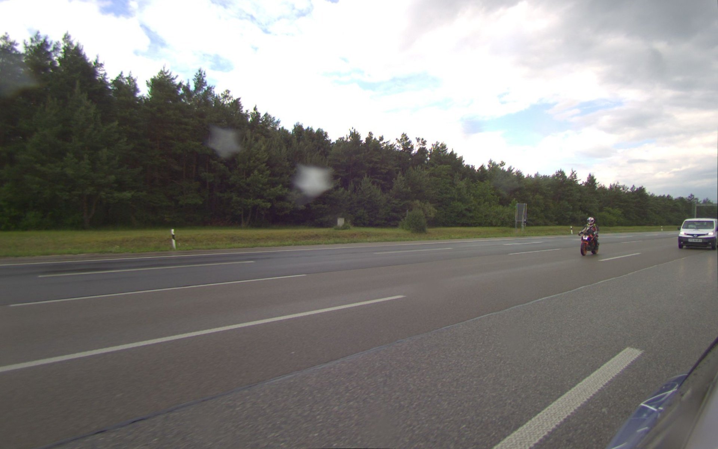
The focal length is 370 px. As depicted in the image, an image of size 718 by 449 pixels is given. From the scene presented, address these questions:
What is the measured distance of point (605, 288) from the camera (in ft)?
26.9

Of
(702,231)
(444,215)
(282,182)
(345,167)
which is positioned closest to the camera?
(702,231)

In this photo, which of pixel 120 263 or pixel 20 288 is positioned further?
pixel 120 263

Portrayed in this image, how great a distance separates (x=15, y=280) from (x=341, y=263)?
339 inches

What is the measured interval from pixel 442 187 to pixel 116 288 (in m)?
51.8

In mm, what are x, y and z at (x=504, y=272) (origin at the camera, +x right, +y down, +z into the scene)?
(4255, 1438, 10516)

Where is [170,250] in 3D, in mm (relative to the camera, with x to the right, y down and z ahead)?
(-8673, 1384, 17494)

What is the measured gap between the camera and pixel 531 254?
16.5 m

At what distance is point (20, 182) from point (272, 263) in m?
21.7

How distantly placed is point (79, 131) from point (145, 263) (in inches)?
699

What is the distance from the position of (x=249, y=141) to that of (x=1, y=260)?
72.9 ft

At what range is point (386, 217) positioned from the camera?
150 ft

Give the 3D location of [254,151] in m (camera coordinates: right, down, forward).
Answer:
(-8.81, -5.82, 32.76)

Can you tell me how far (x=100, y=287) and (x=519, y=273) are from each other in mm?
10363

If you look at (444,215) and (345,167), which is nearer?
(345,167)

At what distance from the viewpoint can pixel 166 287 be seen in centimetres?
809

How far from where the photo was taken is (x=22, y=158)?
22.8 m

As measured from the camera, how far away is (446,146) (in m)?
63.6

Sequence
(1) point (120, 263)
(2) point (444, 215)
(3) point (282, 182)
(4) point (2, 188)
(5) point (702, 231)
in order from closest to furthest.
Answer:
(1) point (120, 263) < (5) point (702, 231) < (4) point (2, 188) < (3) point (282, 182) < (2) point (444, 215)

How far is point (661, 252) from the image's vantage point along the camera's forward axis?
1815 centimetres

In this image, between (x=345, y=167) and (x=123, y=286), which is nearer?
(x=123, y=286)

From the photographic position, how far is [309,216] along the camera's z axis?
40250 millimetres

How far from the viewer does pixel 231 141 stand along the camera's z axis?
3442 cm
